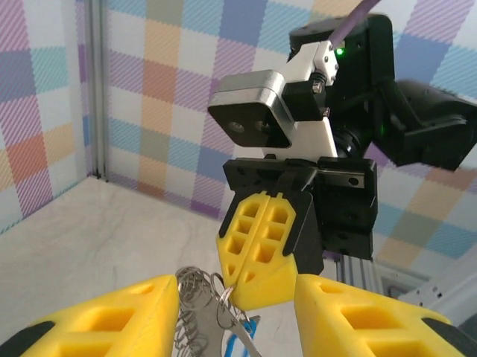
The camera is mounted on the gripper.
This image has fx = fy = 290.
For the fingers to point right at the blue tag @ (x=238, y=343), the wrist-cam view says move down.
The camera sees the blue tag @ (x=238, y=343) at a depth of six inches.
